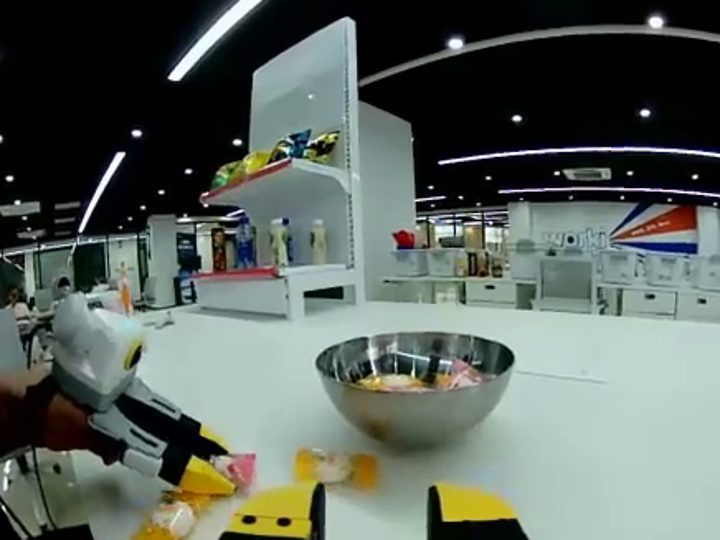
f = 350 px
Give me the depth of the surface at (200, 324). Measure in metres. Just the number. 1.134
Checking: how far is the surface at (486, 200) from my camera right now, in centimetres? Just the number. 566.8
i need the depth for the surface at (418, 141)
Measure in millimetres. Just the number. 5119
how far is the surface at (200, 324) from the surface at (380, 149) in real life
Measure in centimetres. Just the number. 280.7
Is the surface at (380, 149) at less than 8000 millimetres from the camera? yes
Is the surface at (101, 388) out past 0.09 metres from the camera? yes
